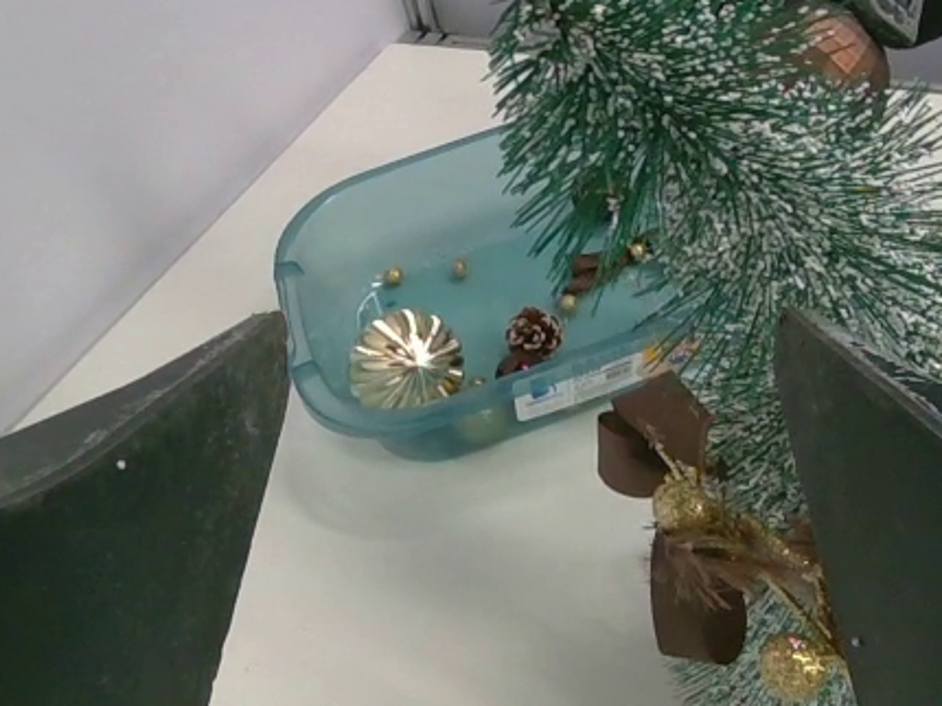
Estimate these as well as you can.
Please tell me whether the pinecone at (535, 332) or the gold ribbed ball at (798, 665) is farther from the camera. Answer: pinecone
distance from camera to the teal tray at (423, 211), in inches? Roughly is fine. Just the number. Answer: 27
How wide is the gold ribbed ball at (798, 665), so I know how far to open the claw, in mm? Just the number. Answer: 15
